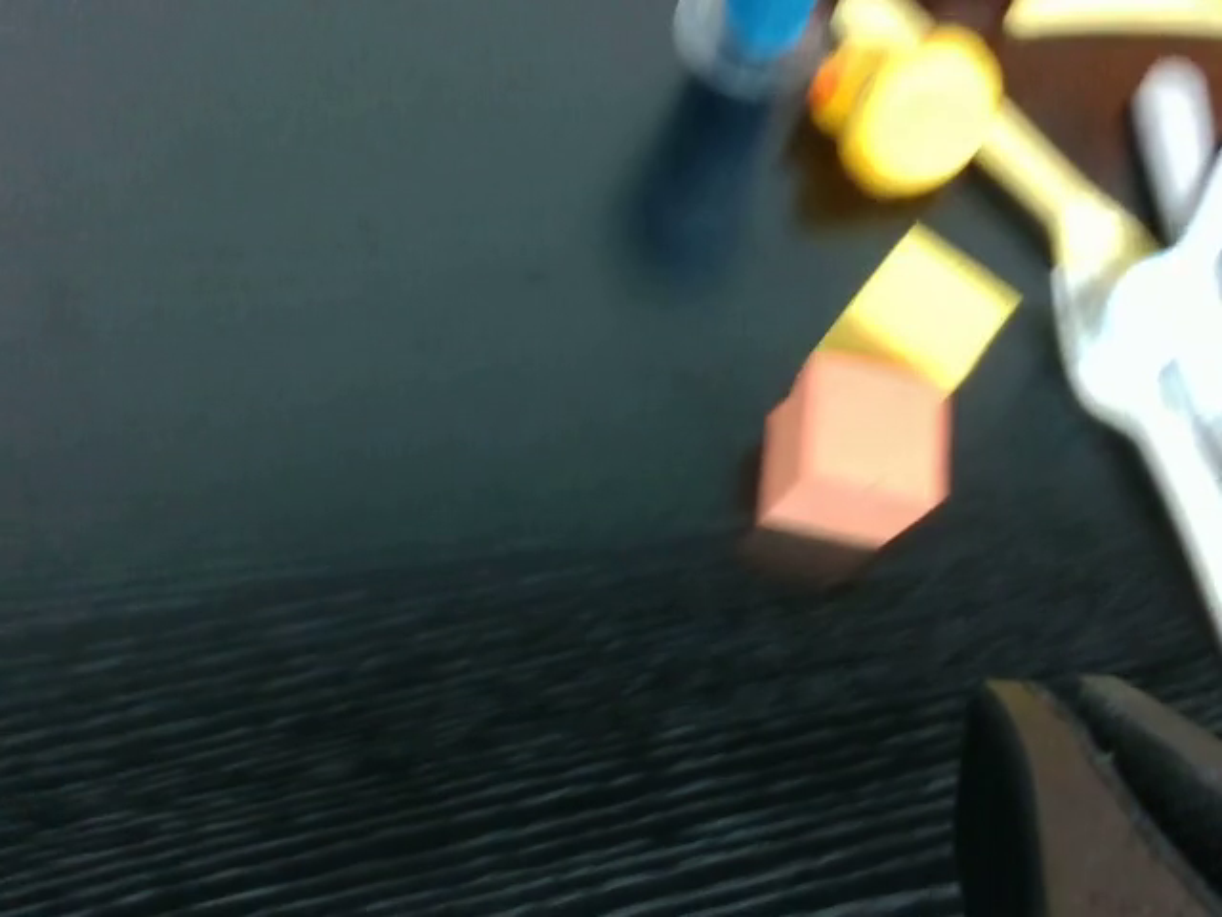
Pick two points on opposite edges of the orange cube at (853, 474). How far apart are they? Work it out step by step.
Actual size: about 4.9 cm
Opposite edges: (841, 543), (874, 361)
Apparent size = sqrt((874 - 841)^2 + (543 - 361)^2) = 185 px
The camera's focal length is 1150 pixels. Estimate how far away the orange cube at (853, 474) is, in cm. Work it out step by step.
Distance from the camera = focal length * actual size / apparent size = 1150 * 4.9 / 185 = 30.5 cm
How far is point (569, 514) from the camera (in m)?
0.299
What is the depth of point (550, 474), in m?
0.303
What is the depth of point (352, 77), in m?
0.339
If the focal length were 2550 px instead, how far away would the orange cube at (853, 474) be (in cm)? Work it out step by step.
Distance from the camera = focal length * actual size / apparent size = 2550 * 4.9 / 185 = 67.5 cm
